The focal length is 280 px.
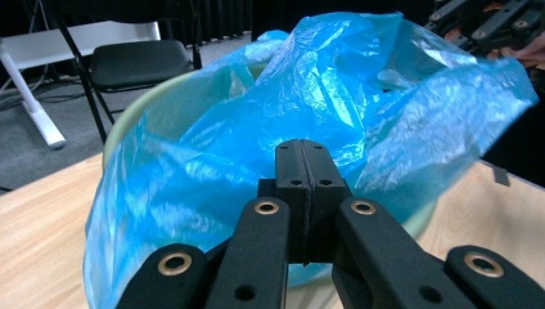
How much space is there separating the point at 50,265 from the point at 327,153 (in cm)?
36.1

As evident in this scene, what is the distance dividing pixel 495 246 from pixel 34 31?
2.15 metres

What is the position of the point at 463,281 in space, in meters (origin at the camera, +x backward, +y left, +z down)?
(-0.053, -0.036, 0.024)

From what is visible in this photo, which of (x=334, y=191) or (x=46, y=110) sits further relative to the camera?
(x=46, y=110)

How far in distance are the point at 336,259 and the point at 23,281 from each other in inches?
14.60

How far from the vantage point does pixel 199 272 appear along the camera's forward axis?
0.06 metres

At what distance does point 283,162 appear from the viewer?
0.09m

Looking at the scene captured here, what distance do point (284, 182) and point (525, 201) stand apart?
52.8 centimetres

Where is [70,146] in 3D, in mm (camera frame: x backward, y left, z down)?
(-1348, 985, -42)

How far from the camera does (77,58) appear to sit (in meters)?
0.96

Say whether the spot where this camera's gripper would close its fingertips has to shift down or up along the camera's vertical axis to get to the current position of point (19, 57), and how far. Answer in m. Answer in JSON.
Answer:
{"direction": "up", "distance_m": 0.482}

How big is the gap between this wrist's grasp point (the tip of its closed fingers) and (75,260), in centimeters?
32.9

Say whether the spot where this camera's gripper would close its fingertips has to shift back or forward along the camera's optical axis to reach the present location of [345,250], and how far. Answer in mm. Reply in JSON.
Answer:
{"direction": "back", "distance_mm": 39}

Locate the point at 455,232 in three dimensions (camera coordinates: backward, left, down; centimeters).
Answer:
(-37.8, -25.0, 10.6)

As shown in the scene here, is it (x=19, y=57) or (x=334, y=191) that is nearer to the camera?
(x=334, y=191)

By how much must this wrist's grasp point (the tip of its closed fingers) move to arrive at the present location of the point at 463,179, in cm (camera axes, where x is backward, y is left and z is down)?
(-34.6, -30.7, 3.4)

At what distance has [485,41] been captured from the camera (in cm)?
20.6

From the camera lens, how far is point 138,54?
1148 mm

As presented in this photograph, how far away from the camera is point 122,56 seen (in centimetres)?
113.1

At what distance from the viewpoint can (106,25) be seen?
1.57 metres

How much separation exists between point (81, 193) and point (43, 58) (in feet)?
4.82

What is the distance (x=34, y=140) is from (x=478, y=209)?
1766 millimetres

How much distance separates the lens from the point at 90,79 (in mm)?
984

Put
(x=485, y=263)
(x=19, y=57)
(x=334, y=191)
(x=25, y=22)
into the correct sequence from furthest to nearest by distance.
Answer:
(x=25, y=22) → (x=19, y=57) → (x=334, y=191) → (x=485, y=263)

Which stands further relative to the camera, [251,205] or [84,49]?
[84,49]

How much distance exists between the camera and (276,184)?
0.266 ft

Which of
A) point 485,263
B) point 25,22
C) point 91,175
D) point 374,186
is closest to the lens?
point 485,263
